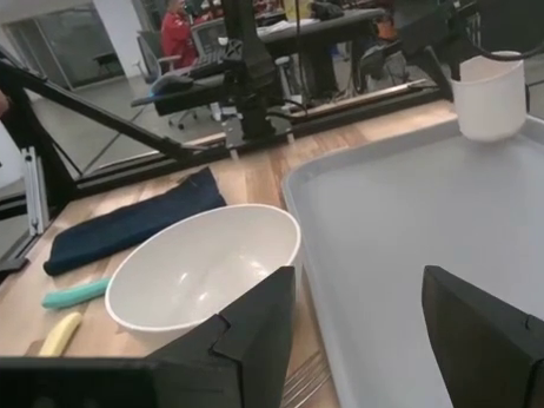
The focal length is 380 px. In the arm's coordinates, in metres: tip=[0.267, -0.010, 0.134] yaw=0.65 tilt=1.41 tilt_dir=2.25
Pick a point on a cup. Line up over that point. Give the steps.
Cup: at (489, 97)
Spot straight below the gripper: below the image
Offset right in the image ≈ 0.181 m
Offset up in the image ≈ 0.389 m
Image right, in the arm's axes = (cos(yaw), sin(yaw)) = (cos(0.65), sin(0.65)) = (0.796, 0.605)
Image up, in the arm's axes = (-sin(yaw), cos(yaw)) = (-0.605, 0.796)
Move = offset right × image right + offset up × image up = 0.181 × (0.796, 0.605) + 0.389 × (-0.605, 0.796) = (-0.091, 0.419) m
New position = tip + move = (0.267, -0.010) + (-0.091, 0.419) = (0.176, 0.409) m
Length of the move = √((-0.091)² + 0.419²) = 0.429 m
Lined up already (within 0.02 m)? 0.429 ≥ 0.02, so no
